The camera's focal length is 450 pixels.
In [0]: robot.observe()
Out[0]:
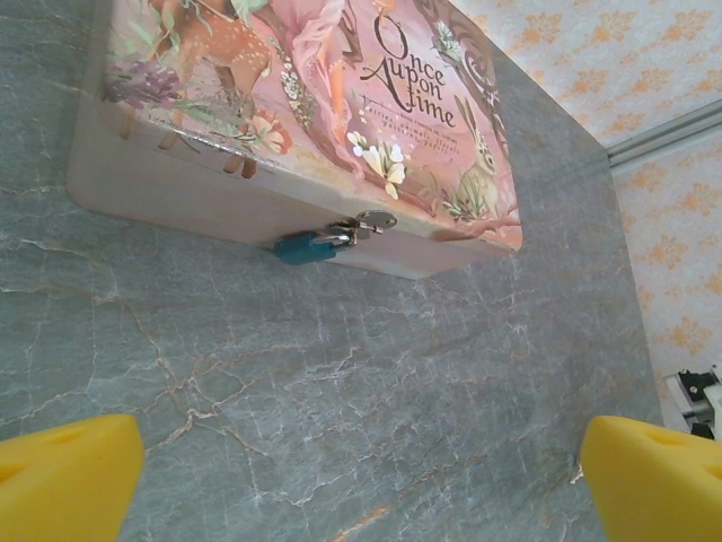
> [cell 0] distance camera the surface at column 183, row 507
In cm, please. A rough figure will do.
20 cm.
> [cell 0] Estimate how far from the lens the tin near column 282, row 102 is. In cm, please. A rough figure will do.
18 cm.
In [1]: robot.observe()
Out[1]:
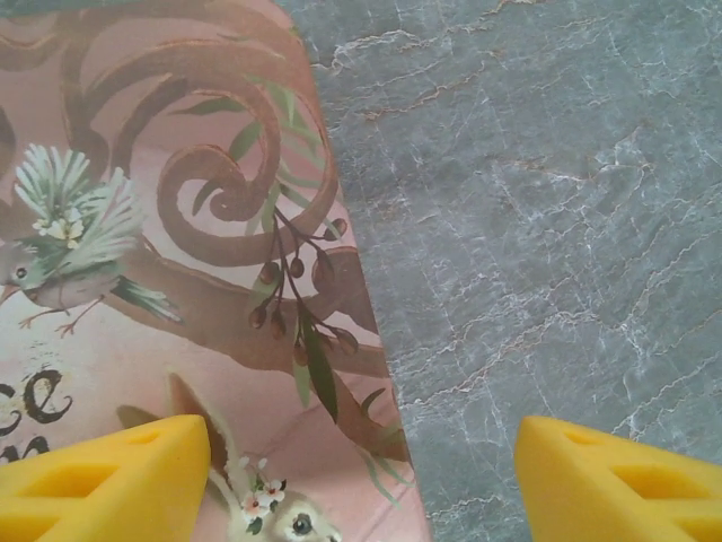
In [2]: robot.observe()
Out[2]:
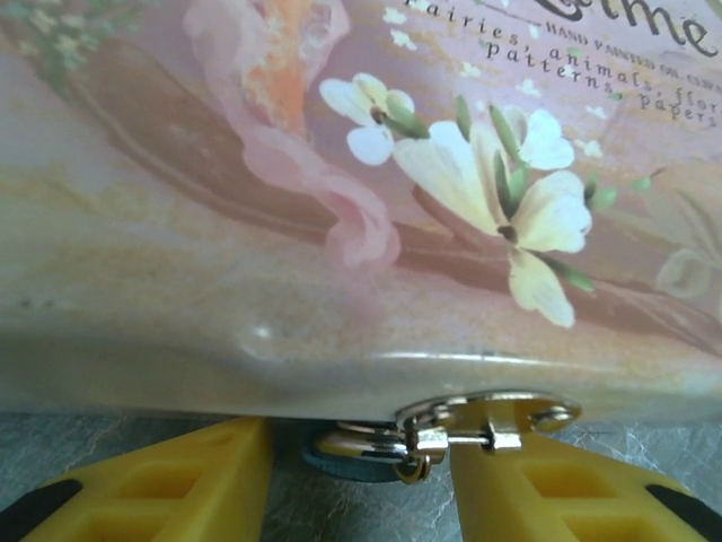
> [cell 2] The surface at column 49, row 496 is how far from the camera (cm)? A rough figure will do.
6 cm.
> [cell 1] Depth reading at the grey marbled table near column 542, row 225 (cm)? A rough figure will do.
20 cm.
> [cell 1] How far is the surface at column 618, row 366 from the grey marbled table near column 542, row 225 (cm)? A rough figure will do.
8 cm.
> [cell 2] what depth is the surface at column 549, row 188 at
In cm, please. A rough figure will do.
5 cm.
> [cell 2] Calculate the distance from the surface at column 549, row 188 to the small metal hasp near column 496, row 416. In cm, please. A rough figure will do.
3 cm.
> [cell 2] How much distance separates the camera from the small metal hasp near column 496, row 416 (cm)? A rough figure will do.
5 cm.
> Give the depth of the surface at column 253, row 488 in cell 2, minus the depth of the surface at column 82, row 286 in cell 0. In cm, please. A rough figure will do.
-11 cm.
